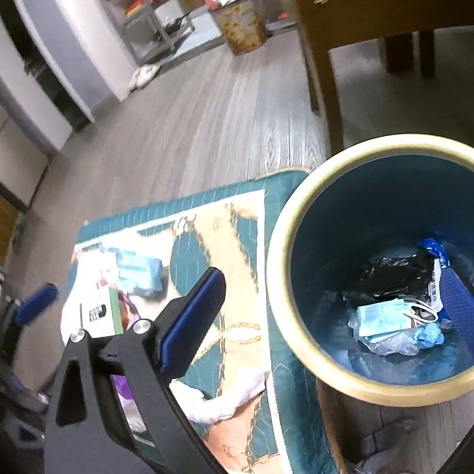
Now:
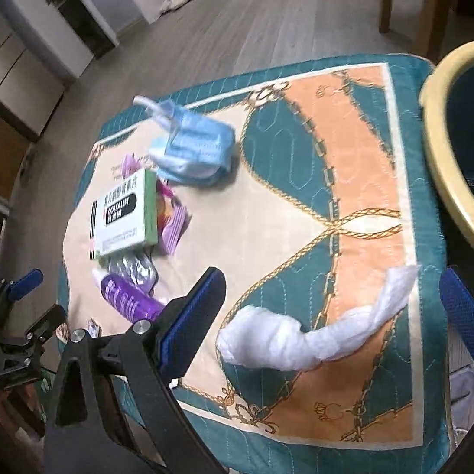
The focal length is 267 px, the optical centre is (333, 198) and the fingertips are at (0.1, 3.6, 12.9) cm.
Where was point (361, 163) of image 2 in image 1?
[238, 287]
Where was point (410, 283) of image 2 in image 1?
[267, 375]
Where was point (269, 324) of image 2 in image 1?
[188, 393]
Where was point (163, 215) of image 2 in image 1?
[126, 317]
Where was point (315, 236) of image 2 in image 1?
[212, 340]
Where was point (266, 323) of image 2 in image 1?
[186, 392]
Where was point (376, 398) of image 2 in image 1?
[256, 446]
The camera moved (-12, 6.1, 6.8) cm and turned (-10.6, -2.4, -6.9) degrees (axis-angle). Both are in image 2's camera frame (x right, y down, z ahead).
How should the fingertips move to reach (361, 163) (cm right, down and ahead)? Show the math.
Same point in image 1: (238, 287)
Lens distortion: too large to triangulate
Estimated depth: about 20.7 cm
Right of the camera = (x - centre x) * depth / focal length = (361 - 333) * 20.7 / 267 = 2.2 cm
Down from the camera = (y - centre y) * depth / focal length = (163 - 198) * 20.7 / 267 = -2.7 cm
From the fingertips = (right, down, depth) - fingertips = (2.2, -2.7, 20.7) - (0.1, 3.6, 12.9) = (2.1, -6.3, 7.8) cm
Between the fingers? no
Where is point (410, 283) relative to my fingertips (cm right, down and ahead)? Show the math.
Same point in image 1: (267, 375)
Lens distortion: too large to triangulate
Estimated depth: about 15.5 cm
Right of the camera: about 4.8 cm
Down from the camera: about 5.3 cm
From the fingertips = (right, down, depth) - fingertips = (4.8, 5.3, 15.5) - (0.1, 3.6, 12.9) = (4.7, 1.7, 2.6) cm
Between the fingers? no
